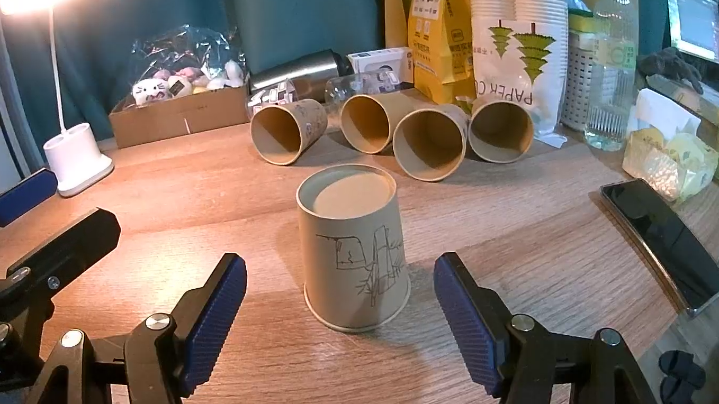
How wide does the tan paper cup at <353, 247> measure? Measure in mm. (Use 'null' if it's out of view.)
54 millimetres
Locate the steel flask and estimate the distance from the camera (mm). (Use 'null' if it's out of view.)
<300, 73>, 510 millimetres
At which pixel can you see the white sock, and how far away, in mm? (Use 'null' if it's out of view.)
null
Locate a lit white desk lamp with one point. (Use 'null' if it's out of view.)
<78, 157>
